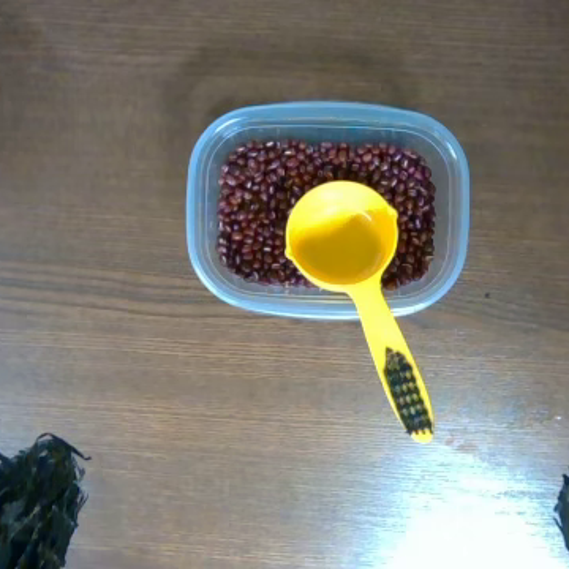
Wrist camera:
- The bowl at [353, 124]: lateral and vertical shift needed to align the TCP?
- right 1.4cm / up 3.2cm
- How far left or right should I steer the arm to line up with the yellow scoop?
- right 0.8cm
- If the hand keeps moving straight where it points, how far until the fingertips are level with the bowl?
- roughly 23.9cm
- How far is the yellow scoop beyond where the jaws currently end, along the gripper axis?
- roughly 21.7cm
